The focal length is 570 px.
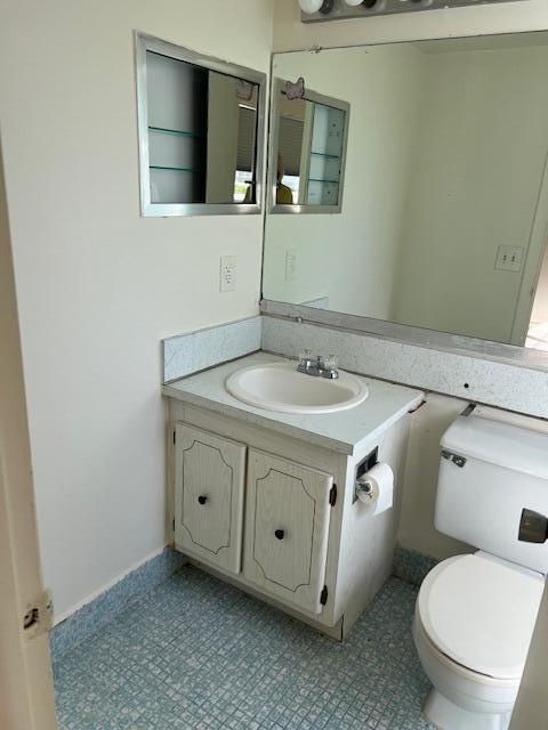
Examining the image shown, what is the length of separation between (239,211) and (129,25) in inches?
27.4

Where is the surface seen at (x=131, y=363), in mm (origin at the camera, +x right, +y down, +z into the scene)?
(-449, -5, 1789)

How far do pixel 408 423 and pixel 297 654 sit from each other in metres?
0.85

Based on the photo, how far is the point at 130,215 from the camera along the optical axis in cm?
166

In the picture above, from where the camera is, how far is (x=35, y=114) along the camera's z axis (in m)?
1.36

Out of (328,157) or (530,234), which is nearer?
(530,234)

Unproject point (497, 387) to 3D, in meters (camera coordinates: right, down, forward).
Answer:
(0.72, 0.07, 1.83)

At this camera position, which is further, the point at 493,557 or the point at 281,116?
the point at 281,116

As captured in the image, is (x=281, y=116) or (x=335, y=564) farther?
(x=281, y=116)

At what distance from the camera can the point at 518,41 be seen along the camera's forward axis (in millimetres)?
1668

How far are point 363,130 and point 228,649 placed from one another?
1873mm

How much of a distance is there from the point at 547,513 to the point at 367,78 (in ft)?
5.10

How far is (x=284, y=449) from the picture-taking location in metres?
1.73

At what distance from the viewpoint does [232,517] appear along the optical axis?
190 cm

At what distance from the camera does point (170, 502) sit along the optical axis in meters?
2.08

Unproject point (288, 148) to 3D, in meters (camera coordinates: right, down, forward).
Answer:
(0.05, -0.83, 2.18)

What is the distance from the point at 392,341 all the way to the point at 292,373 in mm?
376

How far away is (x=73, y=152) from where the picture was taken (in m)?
1.47

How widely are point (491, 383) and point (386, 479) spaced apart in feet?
1.60

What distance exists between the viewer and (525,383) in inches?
70.2

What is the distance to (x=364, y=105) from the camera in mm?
2064
